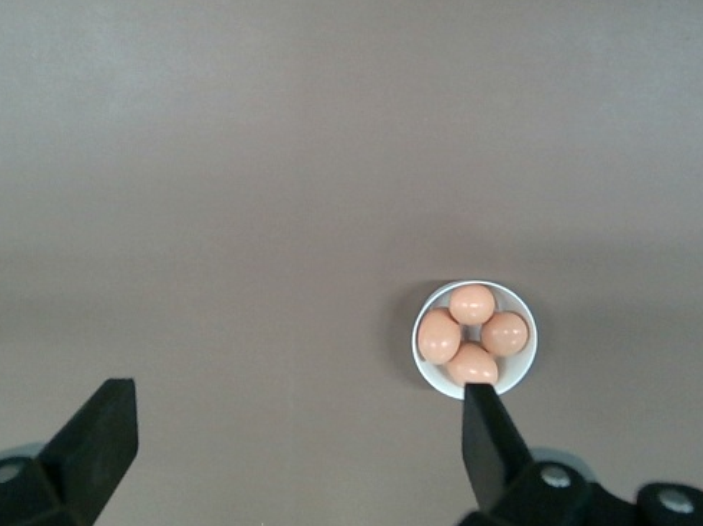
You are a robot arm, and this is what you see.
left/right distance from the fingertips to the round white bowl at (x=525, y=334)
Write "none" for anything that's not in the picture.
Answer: 19.0 cm right.
